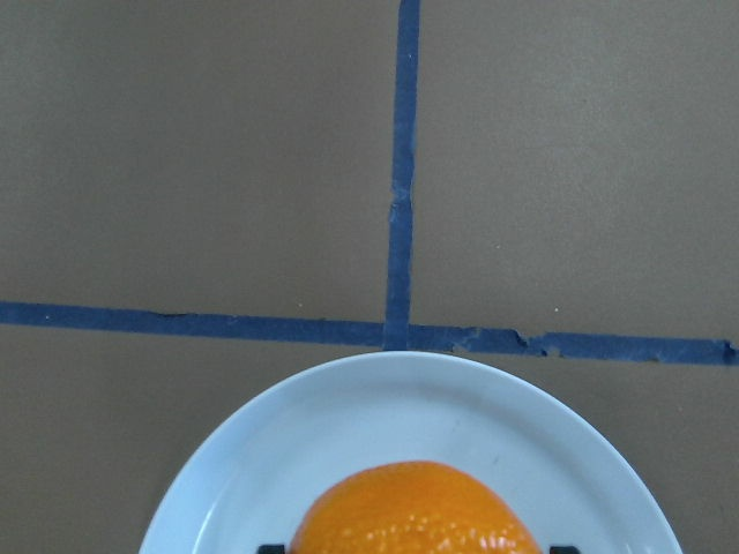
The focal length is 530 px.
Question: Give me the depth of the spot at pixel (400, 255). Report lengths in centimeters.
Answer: 22.4 centimeters

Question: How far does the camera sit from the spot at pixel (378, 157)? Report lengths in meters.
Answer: 0.236 meters

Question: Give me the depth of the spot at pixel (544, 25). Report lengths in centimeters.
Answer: 24.5 centimeters

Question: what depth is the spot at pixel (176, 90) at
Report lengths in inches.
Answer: 10.0 inches

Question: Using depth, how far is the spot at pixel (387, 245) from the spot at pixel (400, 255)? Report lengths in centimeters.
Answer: 0.7 centimeters

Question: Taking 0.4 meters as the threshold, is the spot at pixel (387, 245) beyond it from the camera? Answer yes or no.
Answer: No

